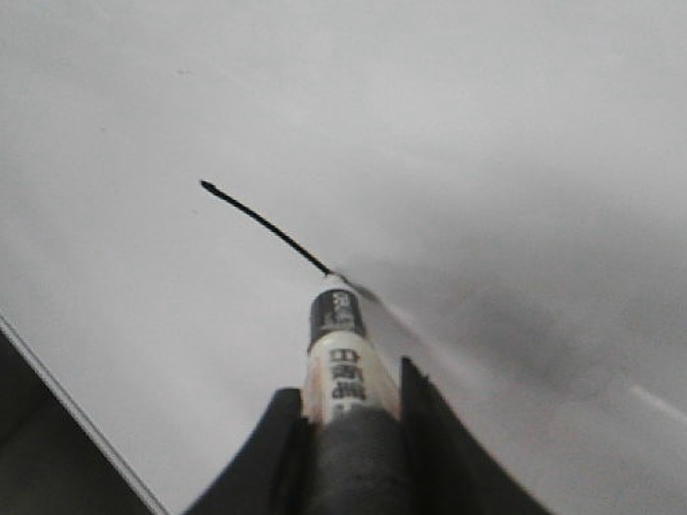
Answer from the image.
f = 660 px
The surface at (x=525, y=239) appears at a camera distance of 5.8 in.
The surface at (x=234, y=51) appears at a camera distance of 7.6 in.
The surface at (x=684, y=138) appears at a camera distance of 4.6 in.
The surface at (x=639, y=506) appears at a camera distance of 6.0 in.
